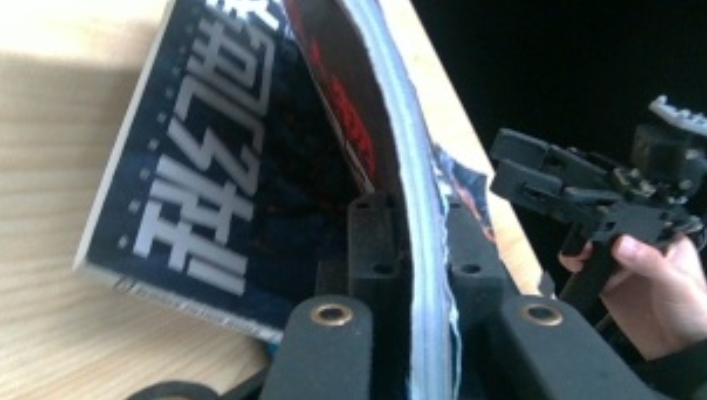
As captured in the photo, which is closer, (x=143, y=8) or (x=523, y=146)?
(x=143, y=8)

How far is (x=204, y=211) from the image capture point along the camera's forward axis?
178 millimetres

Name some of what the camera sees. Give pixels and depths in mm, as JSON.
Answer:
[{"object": "dark blue book", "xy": [207, 195], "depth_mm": 182}]

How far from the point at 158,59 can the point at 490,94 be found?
46.34 inches

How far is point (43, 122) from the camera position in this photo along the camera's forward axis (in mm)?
206

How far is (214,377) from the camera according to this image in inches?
8.47

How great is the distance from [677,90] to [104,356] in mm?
1206

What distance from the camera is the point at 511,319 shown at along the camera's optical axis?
7.1cm

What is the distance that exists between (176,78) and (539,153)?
0.982ft

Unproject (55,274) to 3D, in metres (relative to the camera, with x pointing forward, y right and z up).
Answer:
(0.185, -0.110, -0.028)

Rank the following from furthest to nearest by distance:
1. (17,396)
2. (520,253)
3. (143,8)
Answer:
1. (520,253)
2. (143,8)
3. (17,396)

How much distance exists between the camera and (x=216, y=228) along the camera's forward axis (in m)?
0.178

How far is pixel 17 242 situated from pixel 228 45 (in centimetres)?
11.7

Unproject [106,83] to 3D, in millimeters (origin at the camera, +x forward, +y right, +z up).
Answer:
(237, -116, 55)

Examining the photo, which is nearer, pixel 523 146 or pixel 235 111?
pixel 235 111

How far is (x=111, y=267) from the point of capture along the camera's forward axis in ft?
0.475

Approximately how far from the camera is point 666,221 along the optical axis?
0.331 meters

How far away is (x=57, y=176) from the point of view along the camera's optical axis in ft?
0.659
